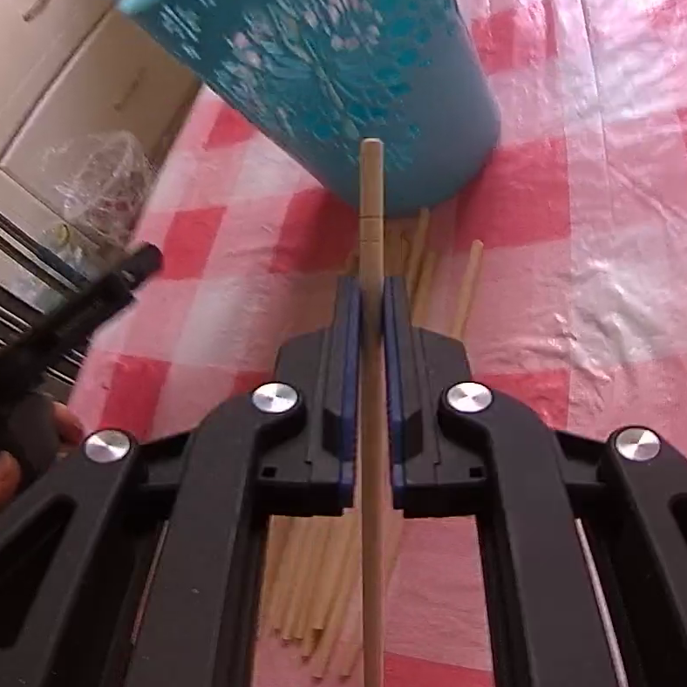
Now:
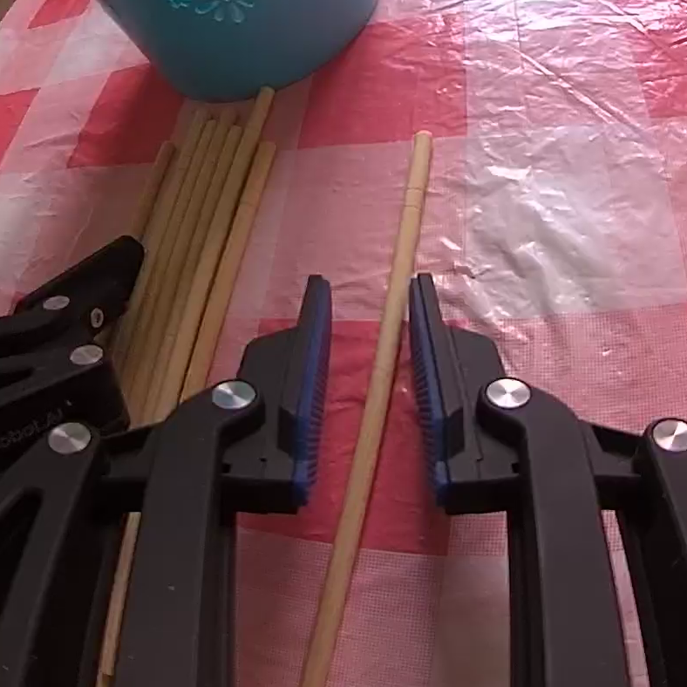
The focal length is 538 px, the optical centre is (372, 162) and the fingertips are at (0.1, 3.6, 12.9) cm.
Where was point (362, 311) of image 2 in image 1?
[503, 367]
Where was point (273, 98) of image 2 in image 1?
[430, 216]
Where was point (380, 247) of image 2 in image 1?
[515, 323]
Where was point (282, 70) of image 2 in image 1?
[433, 193]
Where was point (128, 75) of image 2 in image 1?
[308, 197]
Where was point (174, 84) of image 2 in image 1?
[349, 204]
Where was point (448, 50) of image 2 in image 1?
[555, 169]
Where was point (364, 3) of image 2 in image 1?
[490, 134]
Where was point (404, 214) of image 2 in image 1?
[531, 299]
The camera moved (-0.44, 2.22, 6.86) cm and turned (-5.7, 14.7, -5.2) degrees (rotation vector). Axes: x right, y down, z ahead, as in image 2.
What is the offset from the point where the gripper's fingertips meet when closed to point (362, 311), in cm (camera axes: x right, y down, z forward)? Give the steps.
Same point in image 1: (503, 367)
Lens distortion: too large to triangulate
Depth by eye ~ 13.3 cm
Right of the camera = (x - centre x) * depth / focal length = (362 - 372) * 13.3 / 538 = -0.2 cm
Down from the camera = (y - centre y) * depth / focal length = (311 - 162) * 13.3 / 538 = 3.7 cm
From the fingertips = (right, down, depth) - fingertips = (-0.2, 3.7, 13.3) - (0.1, 3.6, 12.9) = (-0.3, 0.1, 0.4) cm
Would closing now pinch that exact spot? yes
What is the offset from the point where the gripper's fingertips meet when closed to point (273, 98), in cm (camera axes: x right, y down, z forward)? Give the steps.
Same point in image 1: (430, 216)
Lens distortion: small
Corrected for the turn = (430, 216) rotated by (5.7, -14.7, 5.2) degrees = (289, 161)
Parallax in y = 161 - 98 = 63 px
Pixels from centre = 161 - 162 = -1 px
Depth = (focal length * move down - pixels from centre * move ahead) / parallax = (538 * 2.22 - (-1) * 6.86) / 63 = (1194.36 - (-6.86)) / 63 = 1201.22 / 63 = 19.1 cm
Right of the camera = (x - centre x) * depth / focal length = (273 - 372) * 19.1 / 538 = -3.5 cm
Down from the camera = (y - centre y) * depth / focal length = (98 - 162) * 19.1 / 538 = -2.3 cm
From the fingertips = (right, down, depth) - fingertips = (-3.5, -2.3, 19.1) - (0.1, 3.6, 12.9) = (-3.6, -5.9, 6.2) cm
Would closing now pinch that exact spot? no
